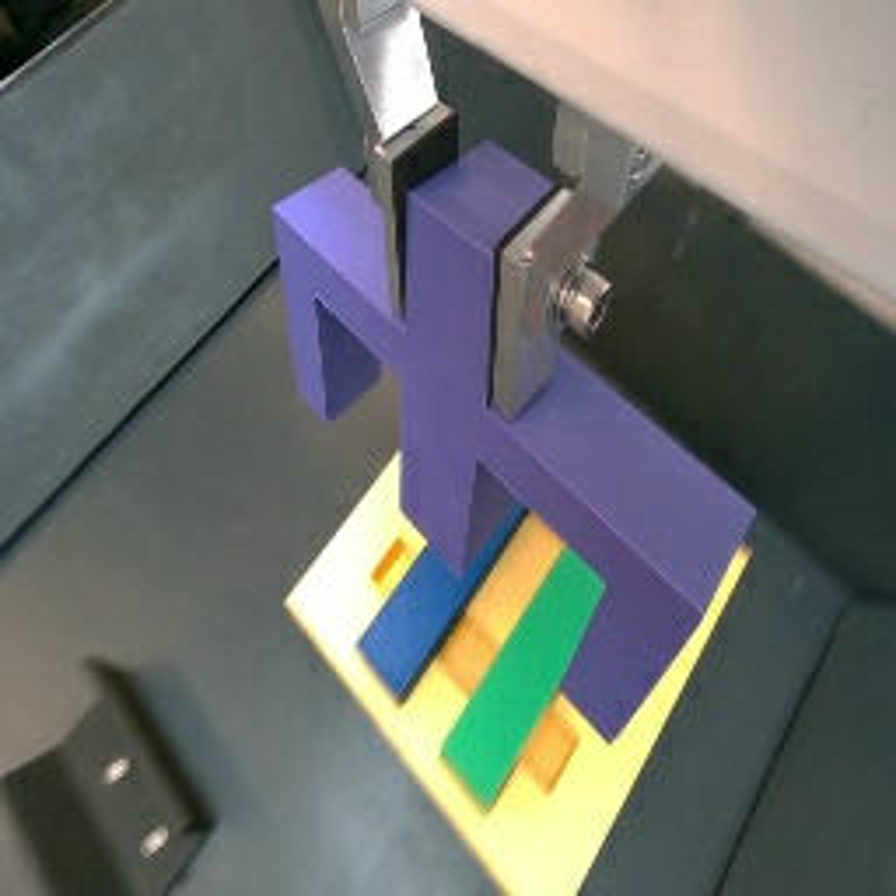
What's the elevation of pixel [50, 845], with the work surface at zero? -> 1.1 in.
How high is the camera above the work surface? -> 16.9 in.
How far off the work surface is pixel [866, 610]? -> 0.7 in.
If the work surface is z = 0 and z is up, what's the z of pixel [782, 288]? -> 5.2 in.
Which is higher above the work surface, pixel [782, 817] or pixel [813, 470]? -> Pixel [813, 470].
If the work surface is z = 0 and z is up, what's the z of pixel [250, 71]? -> 3.3 in.
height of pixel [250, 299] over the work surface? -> 0.0 in.
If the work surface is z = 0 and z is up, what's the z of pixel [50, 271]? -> 3.1 in.
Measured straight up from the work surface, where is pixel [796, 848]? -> 1.2 in.
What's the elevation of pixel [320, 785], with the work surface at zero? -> 0.0 in.
